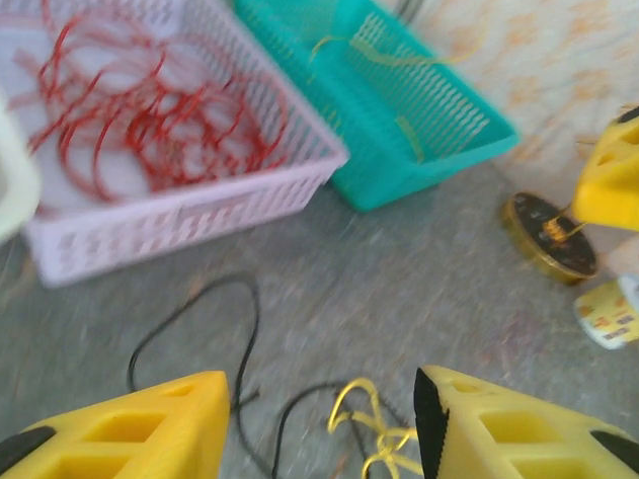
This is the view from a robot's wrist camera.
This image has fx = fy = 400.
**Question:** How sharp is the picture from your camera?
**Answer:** Soft and somewhat blurry

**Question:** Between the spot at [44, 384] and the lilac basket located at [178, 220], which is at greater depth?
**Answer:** the lilac basket located at [178, 220]

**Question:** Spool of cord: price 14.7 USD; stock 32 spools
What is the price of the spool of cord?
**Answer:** The spool of cord costs 14.7 USD.

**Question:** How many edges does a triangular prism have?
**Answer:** Nine edges

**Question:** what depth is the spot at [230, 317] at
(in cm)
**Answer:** approximately 31.2 cm

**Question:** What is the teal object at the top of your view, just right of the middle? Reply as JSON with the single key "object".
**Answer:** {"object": "plastic basket"}

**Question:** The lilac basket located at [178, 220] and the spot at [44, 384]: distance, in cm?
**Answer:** approximately 13.0 cm

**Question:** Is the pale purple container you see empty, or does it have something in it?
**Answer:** It has a tangle of red cords in it.

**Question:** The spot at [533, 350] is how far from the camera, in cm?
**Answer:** approximately 43.0 cm

